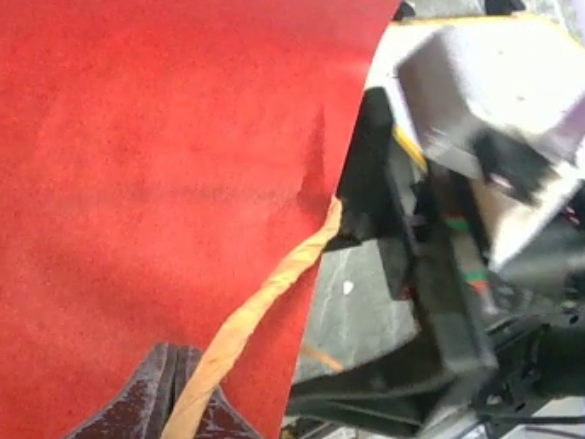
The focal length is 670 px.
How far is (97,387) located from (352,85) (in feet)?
0.36

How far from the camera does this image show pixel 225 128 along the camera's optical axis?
0.18 meters

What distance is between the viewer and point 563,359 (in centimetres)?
59.0

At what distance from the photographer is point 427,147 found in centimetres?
22.4

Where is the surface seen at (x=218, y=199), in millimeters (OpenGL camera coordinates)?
(-19, 5, -174)

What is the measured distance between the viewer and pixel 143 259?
161 millimetres

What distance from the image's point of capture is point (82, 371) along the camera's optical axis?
150 millimetres

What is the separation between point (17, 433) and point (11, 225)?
0.166 ft

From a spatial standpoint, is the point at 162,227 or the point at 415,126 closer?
the point at 162,227

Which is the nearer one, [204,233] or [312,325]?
[204,233]

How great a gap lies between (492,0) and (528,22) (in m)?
0.04

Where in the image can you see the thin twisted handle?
[261, 293]

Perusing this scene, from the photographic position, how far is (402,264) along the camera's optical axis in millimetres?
323

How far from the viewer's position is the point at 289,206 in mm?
178

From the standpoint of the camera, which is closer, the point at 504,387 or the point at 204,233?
the point at 204,233

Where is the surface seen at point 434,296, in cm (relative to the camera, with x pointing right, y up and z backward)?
(5.4, -3.0, -26.2)

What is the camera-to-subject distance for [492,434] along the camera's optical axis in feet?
1.90

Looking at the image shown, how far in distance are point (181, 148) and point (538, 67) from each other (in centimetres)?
49.7
